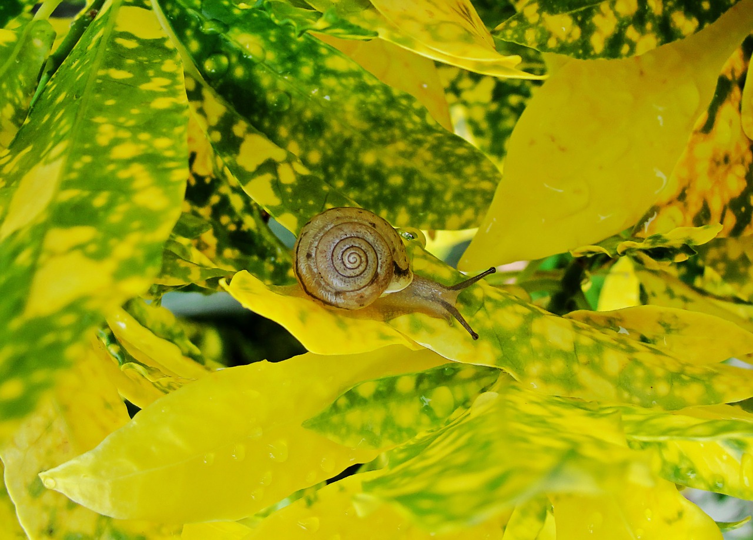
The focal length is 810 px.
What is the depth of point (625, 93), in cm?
13.1
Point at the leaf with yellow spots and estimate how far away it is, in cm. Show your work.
Pixel: (228, 440)
Edge pixels: (72, 497), (442, 361)
Size in pixels = √((442 − 72)² + (497 − 361)²) = 394 px
Actual size ≈ 5.1 cm
Depth = focal length × actual size ÷ size in pixels = 810 × 5.1 ÷ 394 = 10.5 cm
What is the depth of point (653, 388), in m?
0.11
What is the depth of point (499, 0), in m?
0.15
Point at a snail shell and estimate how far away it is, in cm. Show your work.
Pixel: (351, 258)
Edge pixels: (293, 249), (409, 265)
Size in pixels = √((409 − 293)² + (265 − 249)²) = 117 px
Actual size ≈ 2.1 cm
Depth = focal length × actual size ÷ size in pixels = 810 × 2.1 ÷ 117 = 14.5 cm
